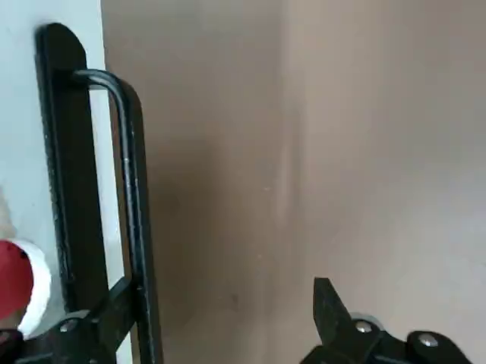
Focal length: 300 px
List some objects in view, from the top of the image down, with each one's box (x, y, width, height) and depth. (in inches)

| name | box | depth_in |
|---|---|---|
| white door | [0, 0, 123, 331] | 7.0 |
| white door | [103, 0, 383, 364] | 10.9 |
| black metal door handle | [36, 24, 126, 339] | 8.0 |
| red and white object | [0, 239, 51, 98] | 5.7 |

